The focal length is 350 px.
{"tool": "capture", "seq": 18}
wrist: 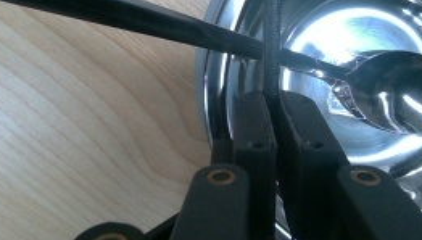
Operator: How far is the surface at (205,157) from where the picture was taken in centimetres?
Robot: 16.9cm.
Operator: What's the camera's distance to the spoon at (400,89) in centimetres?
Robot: 13.9cm.
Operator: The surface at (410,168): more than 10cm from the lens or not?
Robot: Yes.
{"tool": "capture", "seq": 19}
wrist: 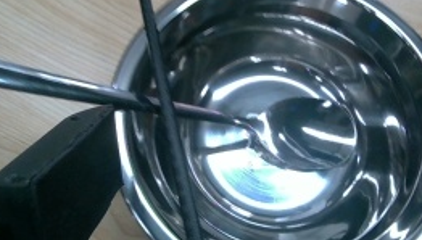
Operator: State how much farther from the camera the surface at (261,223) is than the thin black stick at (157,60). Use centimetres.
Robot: 2.2cm.
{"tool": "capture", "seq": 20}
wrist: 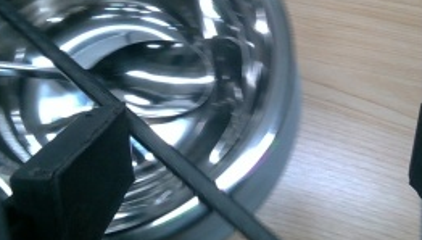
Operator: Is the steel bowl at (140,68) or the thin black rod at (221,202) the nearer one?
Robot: The thin black rod.
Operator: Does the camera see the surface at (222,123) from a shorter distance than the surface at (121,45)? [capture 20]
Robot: Yes.
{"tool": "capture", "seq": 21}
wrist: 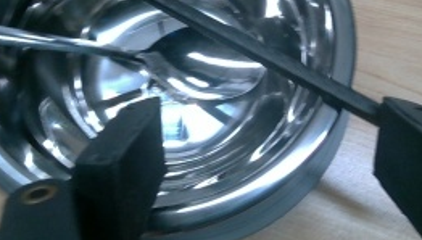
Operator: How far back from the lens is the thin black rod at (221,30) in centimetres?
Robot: 10.6cm.
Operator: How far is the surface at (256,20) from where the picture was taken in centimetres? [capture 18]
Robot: 9.6cm.
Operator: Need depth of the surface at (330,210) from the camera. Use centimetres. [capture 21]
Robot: 14.5cm.
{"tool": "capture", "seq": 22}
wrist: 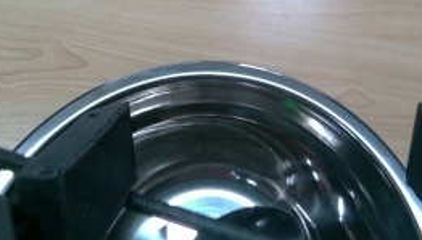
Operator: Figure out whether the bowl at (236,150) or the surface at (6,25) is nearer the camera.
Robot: The bowl at (236,150).
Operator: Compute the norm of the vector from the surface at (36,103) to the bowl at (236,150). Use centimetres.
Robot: 10.4cm.
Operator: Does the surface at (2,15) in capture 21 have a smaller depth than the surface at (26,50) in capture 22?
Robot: Yes.
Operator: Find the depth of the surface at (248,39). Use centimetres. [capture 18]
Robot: 9.4cm.
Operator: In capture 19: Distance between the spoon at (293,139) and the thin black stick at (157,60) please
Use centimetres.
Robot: 7.3cm.
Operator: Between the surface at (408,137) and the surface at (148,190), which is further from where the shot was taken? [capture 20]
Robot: The surface at (408,137).
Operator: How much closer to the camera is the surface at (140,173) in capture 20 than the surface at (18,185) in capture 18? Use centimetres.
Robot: 3.5cm.
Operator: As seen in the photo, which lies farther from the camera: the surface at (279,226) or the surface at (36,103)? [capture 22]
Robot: The surface at (36,103).
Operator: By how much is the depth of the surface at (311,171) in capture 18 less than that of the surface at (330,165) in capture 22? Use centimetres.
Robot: 5.6cm.
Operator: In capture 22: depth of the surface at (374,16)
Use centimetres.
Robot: 21.4cm.
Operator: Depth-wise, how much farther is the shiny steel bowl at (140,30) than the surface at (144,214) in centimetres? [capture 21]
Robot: 7.9cm.
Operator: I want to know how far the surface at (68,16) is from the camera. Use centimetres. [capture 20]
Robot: 15.9cm.
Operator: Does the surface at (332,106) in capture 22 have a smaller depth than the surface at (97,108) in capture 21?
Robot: Yes.
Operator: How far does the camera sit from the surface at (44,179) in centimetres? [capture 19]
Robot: 6.5cm.
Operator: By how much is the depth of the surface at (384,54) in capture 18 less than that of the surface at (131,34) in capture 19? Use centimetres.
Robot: 6.3cm.
